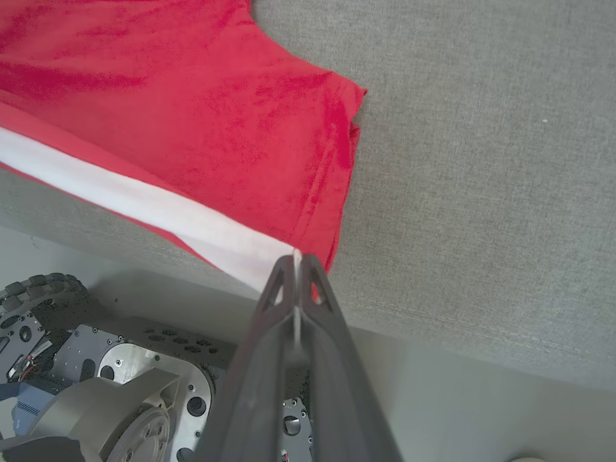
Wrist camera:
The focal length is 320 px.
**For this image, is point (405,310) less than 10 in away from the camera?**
Yes

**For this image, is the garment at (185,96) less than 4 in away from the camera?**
No

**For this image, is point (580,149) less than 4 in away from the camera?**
No

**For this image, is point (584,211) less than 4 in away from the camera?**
No

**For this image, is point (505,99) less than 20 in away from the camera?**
Yes

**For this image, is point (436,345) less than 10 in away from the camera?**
Yes

